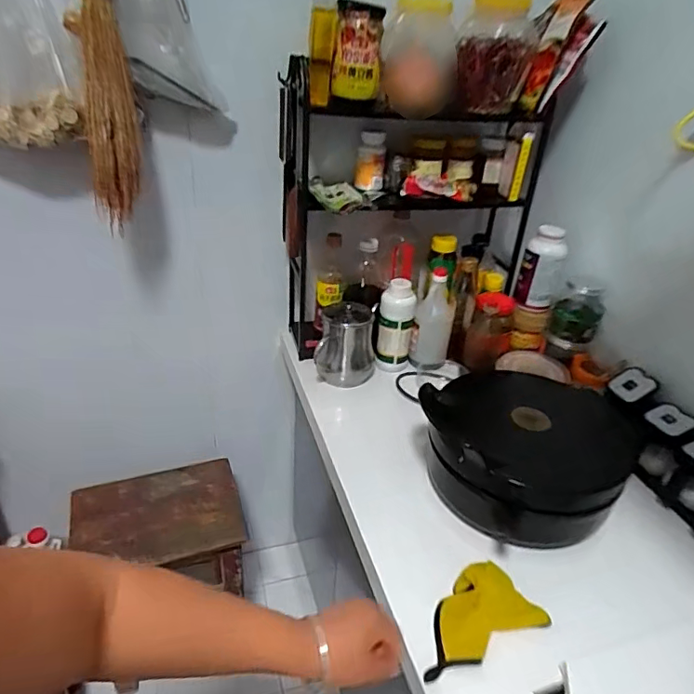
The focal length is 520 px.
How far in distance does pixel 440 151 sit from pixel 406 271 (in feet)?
0.84

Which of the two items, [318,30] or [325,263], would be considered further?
[325,263]

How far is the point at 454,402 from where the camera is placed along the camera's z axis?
0.82 meters

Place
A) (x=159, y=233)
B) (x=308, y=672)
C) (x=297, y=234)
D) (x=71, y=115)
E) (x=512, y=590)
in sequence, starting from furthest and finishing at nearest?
(x=159, y=233) > (x=297, y=234) > (x=71, y=115) > (x=512, y=590) > (x=308, y=672)

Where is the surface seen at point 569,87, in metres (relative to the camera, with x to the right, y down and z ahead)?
(0.464, -0.540, 1.078)

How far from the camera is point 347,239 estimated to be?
104.2 centimetres

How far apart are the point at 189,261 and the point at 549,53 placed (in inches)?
33.98

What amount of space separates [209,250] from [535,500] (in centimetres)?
87.5

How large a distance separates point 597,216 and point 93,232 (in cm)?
106.5

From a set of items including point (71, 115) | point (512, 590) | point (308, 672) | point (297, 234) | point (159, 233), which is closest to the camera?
point (308, 672)

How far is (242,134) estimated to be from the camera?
40.01 inches

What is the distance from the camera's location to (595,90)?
3.473ft

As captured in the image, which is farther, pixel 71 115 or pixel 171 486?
pixel 171 486

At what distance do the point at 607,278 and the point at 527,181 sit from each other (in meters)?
0.27

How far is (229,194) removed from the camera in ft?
3.64

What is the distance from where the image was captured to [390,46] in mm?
922

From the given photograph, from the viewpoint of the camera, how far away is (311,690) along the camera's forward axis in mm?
1286

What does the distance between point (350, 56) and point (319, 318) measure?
0.53m

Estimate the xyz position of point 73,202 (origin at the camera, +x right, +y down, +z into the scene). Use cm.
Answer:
(-57.2, -30.3, 108.3)

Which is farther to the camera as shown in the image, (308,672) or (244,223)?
(244,223)

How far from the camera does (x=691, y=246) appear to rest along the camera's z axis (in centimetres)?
89.4

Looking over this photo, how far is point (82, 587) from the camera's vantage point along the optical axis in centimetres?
36.7

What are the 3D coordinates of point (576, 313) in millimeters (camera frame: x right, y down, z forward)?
(469, -68, 1057)
